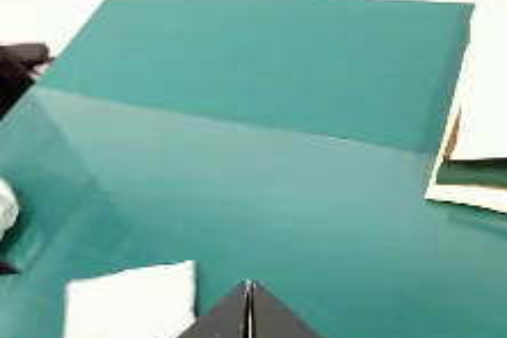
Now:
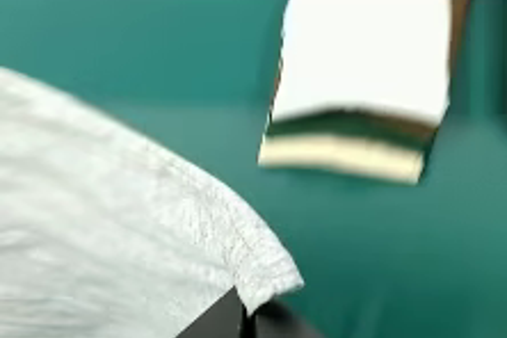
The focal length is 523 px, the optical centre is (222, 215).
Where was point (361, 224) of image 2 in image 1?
out of view
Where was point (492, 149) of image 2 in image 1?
out of view
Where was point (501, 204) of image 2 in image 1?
out of view
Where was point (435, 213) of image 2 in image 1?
out of view
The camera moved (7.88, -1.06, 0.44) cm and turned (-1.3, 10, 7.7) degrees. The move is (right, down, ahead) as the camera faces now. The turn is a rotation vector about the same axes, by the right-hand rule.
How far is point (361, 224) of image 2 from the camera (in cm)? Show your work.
In image 1: out of view, so can't triangulate
Estimated depth ≈ 57.8 cm
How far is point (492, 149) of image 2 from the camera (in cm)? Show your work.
In image 1: out of view, so can't triangulate
Estimated depth ≈ 58.5 cm
